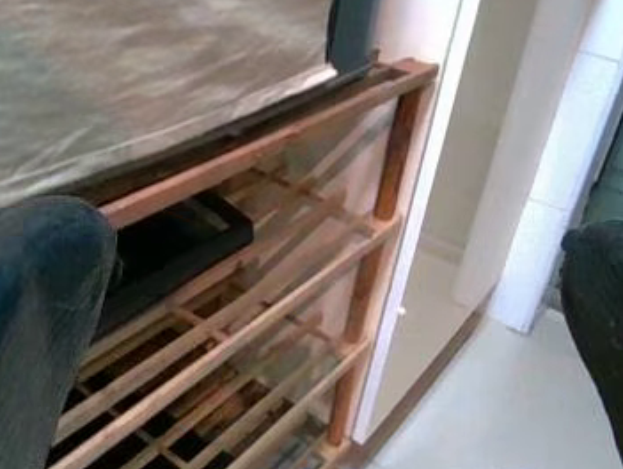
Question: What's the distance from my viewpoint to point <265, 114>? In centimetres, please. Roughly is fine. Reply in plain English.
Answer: Point <265, 114> sits about 51 cm away.

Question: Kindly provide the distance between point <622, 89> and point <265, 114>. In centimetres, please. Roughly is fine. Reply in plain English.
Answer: I get 80 cm.

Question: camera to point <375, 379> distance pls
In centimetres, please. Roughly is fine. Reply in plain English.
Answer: Estimated at 92 cm.

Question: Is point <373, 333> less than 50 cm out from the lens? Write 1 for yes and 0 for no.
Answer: 0

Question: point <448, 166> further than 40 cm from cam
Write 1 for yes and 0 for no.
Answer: 1

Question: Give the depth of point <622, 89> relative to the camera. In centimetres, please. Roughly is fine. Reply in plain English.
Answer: Depth: 111 cm.

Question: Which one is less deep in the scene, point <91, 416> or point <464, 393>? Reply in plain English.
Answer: Point <91, 416> sits closer.

